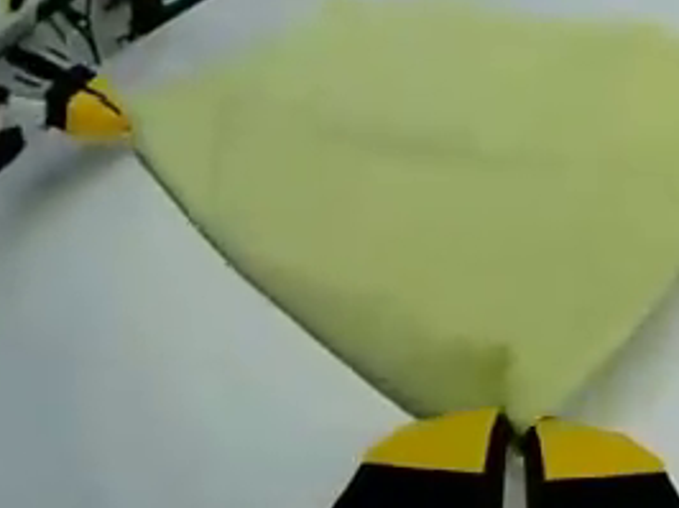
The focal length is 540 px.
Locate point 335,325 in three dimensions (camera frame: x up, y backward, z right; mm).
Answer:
(-24, -183, -2)

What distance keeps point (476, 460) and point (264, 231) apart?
158 mm

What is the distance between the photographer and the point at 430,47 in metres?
0.304

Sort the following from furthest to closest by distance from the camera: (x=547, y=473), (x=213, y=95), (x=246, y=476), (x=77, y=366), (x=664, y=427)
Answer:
(x=213, y=95)
(x=77, y=366)
(x=246, y=476)
(x=664, y=427)
(x=547, y=473)

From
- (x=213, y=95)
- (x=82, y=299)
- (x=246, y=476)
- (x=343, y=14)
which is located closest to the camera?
(x=246, y=476)

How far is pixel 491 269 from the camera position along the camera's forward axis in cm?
16.4

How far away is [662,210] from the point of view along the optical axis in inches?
5.91

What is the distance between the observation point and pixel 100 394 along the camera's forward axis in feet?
0.692

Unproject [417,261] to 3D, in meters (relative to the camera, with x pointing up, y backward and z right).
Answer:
(-0.003, -0.181, 0.026)

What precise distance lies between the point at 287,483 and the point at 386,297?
69mm

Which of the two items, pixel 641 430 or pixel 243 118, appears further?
pixel 243 118

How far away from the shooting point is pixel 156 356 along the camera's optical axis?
21.4cm

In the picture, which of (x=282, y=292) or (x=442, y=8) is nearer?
(x=282, y=292)

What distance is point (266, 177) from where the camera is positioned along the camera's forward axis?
0.848 ft

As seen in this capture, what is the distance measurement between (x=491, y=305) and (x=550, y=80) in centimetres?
13.0

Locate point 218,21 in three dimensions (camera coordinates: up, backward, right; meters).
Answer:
(0.251, -0.565, -0.151)

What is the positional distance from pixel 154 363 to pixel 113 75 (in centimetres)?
47.9

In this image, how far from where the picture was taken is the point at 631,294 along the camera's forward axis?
0.138 m

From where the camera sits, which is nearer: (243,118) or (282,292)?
(282,292)

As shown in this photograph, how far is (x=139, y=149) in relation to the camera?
36.6cm

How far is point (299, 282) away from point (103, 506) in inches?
4.65

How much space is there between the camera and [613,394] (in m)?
0.131

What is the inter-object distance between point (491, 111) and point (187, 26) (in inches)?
20.23
